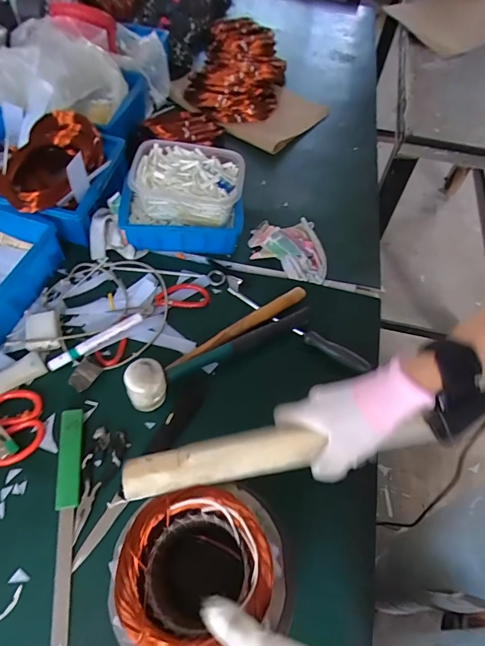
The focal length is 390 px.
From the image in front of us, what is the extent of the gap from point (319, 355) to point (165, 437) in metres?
0.25

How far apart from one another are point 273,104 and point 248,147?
173 mm

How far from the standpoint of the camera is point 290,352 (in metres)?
0.60

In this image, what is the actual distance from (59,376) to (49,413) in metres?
0.05

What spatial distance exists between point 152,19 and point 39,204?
0.63m

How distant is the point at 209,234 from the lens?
24.89 inches

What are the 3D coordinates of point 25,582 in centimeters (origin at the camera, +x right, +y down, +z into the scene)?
(-23.5, 28.2, 42.5)

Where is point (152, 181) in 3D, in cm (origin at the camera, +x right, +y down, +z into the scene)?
(-13.4, -21.1, 58.4)

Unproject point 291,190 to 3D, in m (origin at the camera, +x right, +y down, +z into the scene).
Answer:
(0.097, -0.266, 0.786)

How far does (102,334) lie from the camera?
0.56 m

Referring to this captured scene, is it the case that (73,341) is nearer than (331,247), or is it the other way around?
(73,341)

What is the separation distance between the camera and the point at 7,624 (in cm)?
40.6

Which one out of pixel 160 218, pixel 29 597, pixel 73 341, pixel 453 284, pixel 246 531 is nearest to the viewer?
pixel 246 531

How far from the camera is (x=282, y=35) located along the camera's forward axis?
3.577 feet

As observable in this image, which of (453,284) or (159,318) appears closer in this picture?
(159,318)

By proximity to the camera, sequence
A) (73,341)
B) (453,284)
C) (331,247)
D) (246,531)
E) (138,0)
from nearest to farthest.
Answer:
(246,531), (73,341), (331,247), (138,0), (453,284)

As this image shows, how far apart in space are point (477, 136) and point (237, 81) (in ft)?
1.81

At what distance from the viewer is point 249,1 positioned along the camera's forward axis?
117.0 centimetres

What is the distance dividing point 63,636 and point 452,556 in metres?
0.49

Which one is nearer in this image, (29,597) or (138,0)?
(29,597)

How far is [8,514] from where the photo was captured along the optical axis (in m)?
0.46

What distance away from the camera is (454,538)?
1.735 feet

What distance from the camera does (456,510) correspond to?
52.7 cm
